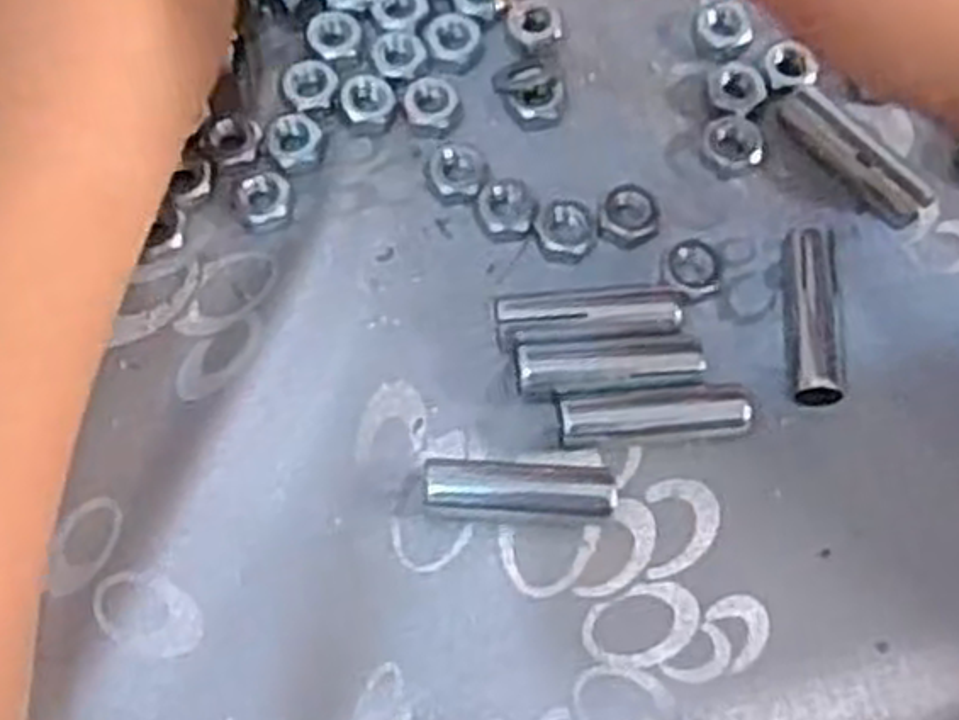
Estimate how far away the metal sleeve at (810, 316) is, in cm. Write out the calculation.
Edges: (803, 227), (817, 408)
Real size ≈ 3.9 cm
Apparent size = √((817 - 803)² + (408 - 227)²) = 182 px
Focal length ≈ 1270 px
Distance = focal length × real size / apparent size = 1270 × 3.9 / 182 = 27.2 cm
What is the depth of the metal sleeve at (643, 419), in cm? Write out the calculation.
Edges: (557, 421), (754, 406)
Real size ≈ 4.1 cm
Apparent size = √((754 - 557)² + (421 - 406)²) = 198 px
Distance = focal length × real size / apparent size = 1270 × 4.1 / 198 = 26.3 cm
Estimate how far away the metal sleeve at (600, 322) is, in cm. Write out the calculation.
Edges: (495, 324), (683, 306)
Real size ≈ 4.1 cm
Apparent size = √((683 - 495)² + (324 - 306)²) = 189 px
Distance = focal length × real size / apparent size = 1270 × 4.1 / 189 = 27.6 cm
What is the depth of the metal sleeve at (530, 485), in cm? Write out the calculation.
Edges: (421, 482), (616, 492)
Real size ≈ 4.0 cm
Apparent size = √((616 - 421)² + (492 - 482)²) = 195 px
Distance = focal length × real size / apparent size = 1270 × 4.0 / 195 = 26.1 cm
